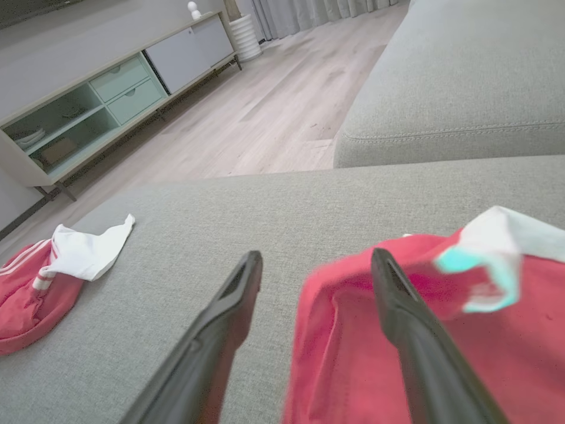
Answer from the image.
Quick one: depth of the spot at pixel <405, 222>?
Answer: Roughly 23.3 cm from the viewpoint.
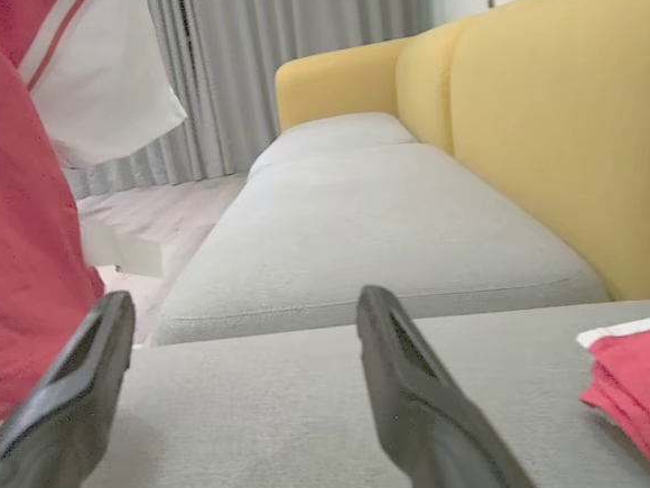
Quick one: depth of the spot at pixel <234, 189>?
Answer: Roughly 331.9 cm from the viewpoint.
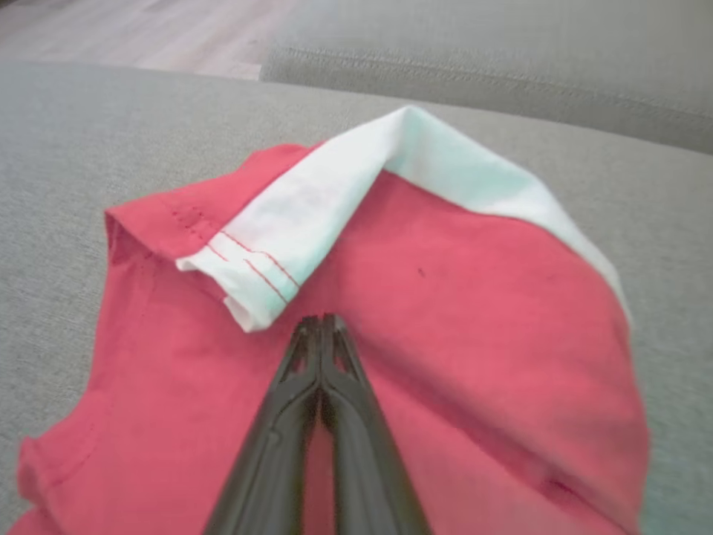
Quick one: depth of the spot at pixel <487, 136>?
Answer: Roughly 23.9 cm from the viewpoint.
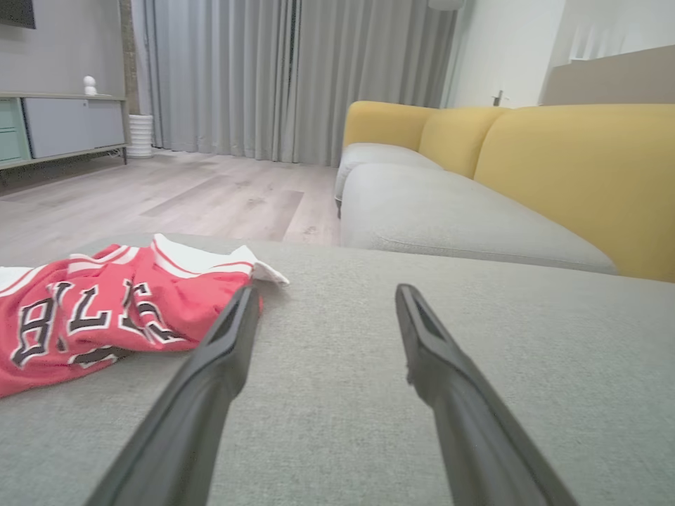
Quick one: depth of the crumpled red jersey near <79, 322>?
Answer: Roughly 21.7 cm from the viewpoint.
